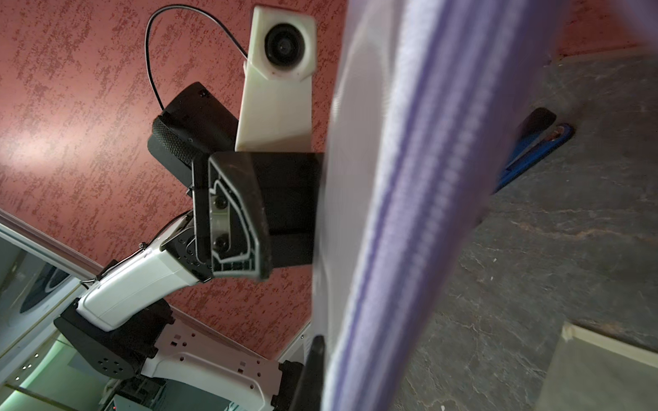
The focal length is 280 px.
Q: Guess how far the surface at (x=486, y=362) is from the lens. Use a full sentence.
A: The surface at (x=486, y=362) appears at a camera distance of 38.2 centimetres.
Q: Any idea how far the surface at (x=622, y=386) is from the surface at (x=486, y=362)? Use a full sentence.
A: distance from the surface at (x=622, y=386) to the surface at (x=486, y=362) is roughly 13.0 centimetres
Q: Estimate how far from the lens the surface at (x=264, y=370) is. Use a full sentence.
A: The range from the camera to the surface at (x=264, y=370) is 45.3 centimetres.
Q: camera to the surface at (x=622, y=386) distance pls
Use a full sentence.
A: The distance from the camera to the surface at (x=622, y=386) is 27.5 centimetres.
